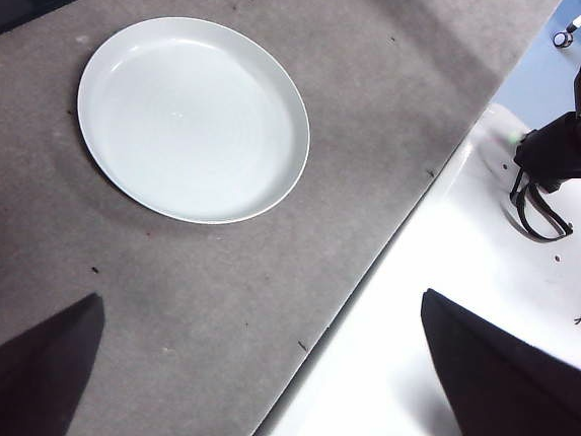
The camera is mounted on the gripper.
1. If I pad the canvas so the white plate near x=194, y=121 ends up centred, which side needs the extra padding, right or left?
Left.
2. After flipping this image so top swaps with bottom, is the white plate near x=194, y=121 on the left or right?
Left.
